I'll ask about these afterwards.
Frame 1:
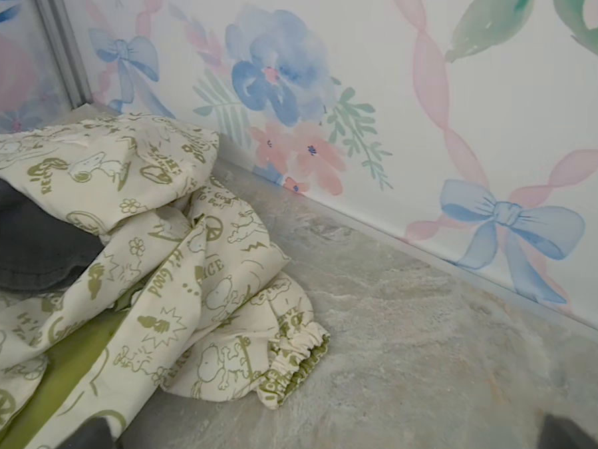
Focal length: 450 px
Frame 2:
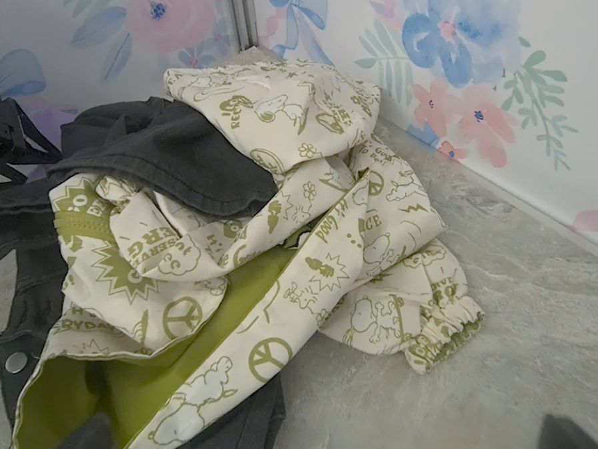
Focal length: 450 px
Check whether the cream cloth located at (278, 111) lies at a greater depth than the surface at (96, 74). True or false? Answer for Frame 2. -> False
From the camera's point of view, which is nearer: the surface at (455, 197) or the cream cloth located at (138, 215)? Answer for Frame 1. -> The cream cloth located at (138, 215), it seems.
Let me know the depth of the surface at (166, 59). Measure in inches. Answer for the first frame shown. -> Maybe 24.4 inches.
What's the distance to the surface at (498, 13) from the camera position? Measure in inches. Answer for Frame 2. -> I'd estimate 16.8 inches.
